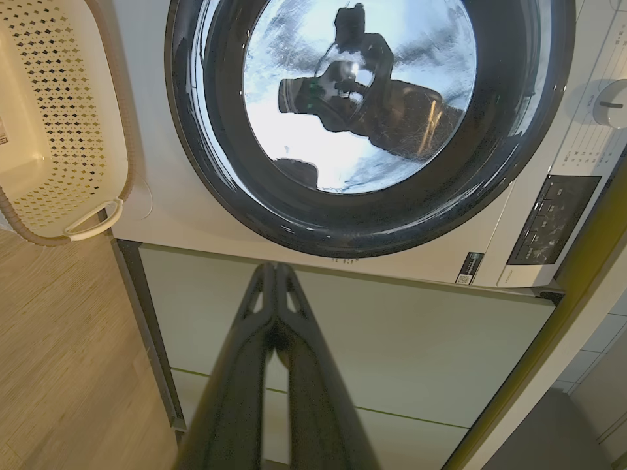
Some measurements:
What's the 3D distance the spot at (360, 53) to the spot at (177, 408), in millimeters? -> Somewhere around 1077 millimeters.
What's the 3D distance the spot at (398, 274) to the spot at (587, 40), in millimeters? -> Somewhere around 389 millimeters.
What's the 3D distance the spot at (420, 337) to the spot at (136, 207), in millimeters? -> Somewhere around 595 millimeters.
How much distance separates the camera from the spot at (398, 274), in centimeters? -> About 57.2 centimeters.
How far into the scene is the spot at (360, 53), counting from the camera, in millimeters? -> Roughly 419 millimeters.
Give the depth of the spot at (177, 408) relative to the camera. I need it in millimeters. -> About 974 millimeters from the camera.
